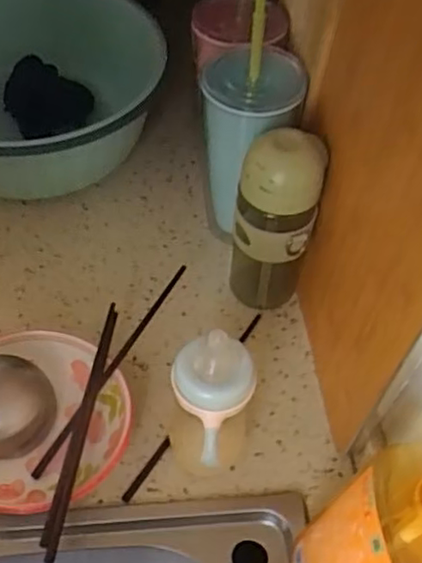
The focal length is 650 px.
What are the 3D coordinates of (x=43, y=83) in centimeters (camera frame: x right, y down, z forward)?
(-21.5, -25.0, 85.6)

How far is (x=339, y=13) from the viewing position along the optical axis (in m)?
0.575

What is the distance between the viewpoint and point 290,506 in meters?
0.567

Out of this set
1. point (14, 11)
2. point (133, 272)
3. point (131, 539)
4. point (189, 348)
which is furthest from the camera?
point (14, 11)

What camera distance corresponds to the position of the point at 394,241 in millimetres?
484

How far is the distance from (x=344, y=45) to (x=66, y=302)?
1.183ft

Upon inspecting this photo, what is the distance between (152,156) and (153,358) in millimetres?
302

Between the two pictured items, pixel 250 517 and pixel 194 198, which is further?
pixel 194 198

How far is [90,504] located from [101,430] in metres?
0.069

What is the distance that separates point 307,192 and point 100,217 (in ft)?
0.939

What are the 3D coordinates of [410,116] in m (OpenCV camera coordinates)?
(0.133, -0.109, 0.457)

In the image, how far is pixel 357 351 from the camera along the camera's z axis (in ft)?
1.827

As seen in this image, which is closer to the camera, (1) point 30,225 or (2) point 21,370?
(2) point 21,370

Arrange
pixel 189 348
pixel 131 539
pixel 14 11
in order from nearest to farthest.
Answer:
1. pixel 189 348
2. pixel 131 539
3. pixel 14 11

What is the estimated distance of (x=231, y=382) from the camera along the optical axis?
468mm

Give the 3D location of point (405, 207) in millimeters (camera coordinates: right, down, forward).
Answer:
(136, -51, 470)

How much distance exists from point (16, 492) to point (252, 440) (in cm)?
22.0

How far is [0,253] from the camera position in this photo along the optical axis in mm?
728

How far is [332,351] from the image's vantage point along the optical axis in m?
0.612

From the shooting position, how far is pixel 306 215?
594 millimetres

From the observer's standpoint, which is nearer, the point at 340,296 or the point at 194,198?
the point at 340,296

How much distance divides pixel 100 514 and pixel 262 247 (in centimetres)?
28.8

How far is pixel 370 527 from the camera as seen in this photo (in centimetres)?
39.0
